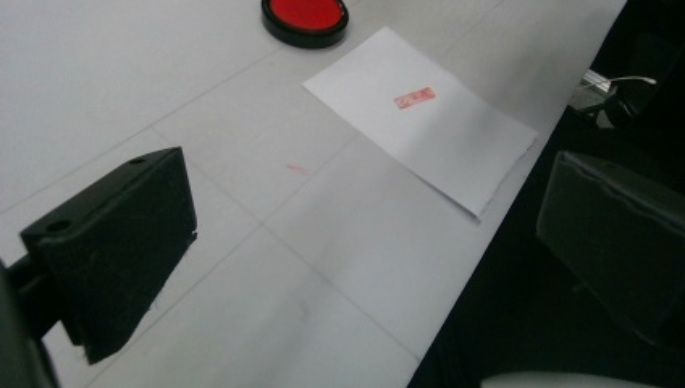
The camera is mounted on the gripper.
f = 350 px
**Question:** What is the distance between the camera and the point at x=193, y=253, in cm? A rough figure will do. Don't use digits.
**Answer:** Eighteen centimetres.

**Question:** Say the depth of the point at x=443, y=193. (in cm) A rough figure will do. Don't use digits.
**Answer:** Twenty-three centimetres.

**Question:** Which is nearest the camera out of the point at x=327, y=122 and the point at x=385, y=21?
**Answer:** The point at x=327, y=122.

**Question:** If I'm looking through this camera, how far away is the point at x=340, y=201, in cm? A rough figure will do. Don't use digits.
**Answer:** Twenty-one centimetres.

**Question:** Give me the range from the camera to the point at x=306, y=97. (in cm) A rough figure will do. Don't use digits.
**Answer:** Twenty-four centimetres.

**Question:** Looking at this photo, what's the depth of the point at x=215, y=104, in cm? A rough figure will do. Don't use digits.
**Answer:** Twenty-three centimetres.

